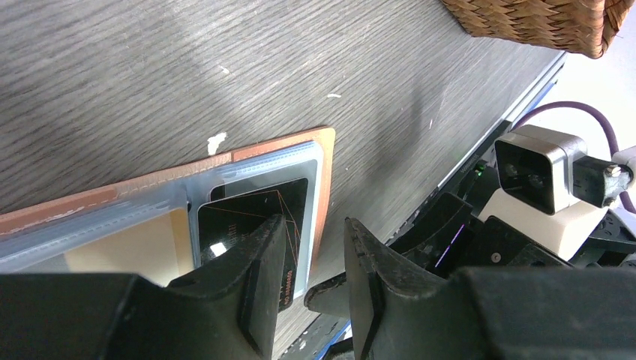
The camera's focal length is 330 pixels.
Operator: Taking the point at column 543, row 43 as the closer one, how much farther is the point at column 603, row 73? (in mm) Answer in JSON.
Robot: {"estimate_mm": 295}
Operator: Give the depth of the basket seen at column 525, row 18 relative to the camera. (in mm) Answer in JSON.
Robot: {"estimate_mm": 162}
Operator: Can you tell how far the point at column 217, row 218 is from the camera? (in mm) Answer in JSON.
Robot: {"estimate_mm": 130}
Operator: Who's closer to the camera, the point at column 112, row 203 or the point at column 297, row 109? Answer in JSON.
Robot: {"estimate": "point at column 112, row 203"}
